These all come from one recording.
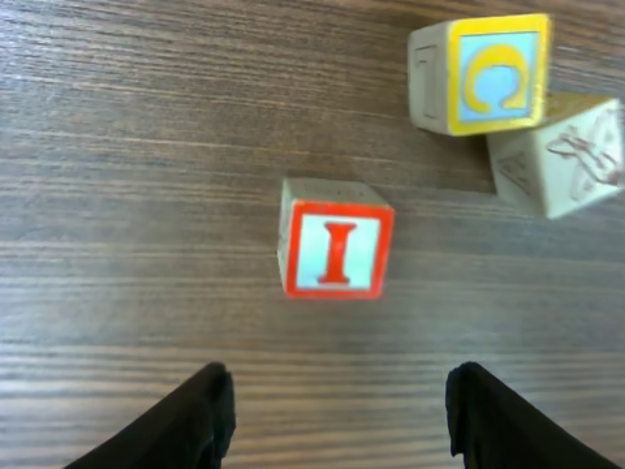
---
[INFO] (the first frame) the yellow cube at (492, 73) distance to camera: 110 millimetres
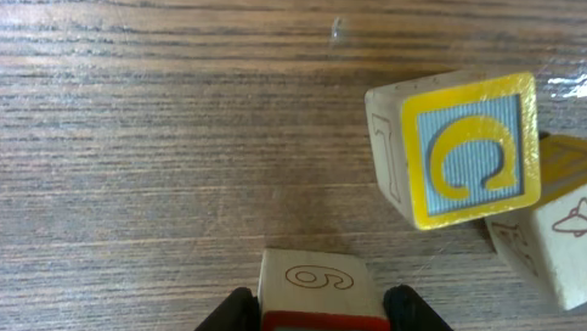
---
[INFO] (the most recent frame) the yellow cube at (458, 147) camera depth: 79 millimetres
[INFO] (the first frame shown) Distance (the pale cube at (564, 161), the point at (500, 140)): 23 millimetres
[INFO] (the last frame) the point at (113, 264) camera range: 113 millimetres
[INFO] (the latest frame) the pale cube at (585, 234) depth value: 85 millimetres
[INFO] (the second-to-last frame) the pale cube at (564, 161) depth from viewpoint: 121 millimetres
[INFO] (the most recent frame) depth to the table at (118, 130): 105 millimetres
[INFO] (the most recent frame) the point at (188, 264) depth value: 115 millimetres
